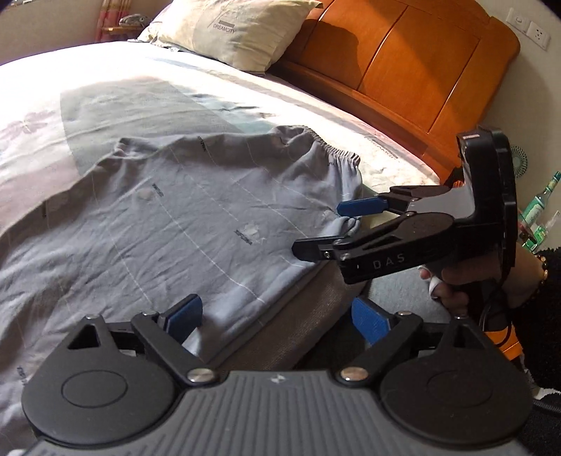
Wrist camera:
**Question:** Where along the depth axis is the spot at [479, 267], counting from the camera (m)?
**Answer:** Estimated at 0.150 m.

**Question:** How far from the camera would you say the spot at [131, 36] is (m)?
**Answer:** The depth is 1.156 m.

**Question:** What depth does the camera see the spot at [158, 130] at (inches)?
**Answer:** Roughly 11.7 in from the viewpoint.

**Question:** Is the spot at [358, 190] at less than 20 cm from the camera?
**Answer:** No.

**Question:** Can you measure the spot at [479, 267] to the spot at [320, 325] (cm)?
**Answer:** ~13.0 cm

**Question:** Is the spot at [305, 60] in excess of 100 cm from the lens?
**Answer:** No.

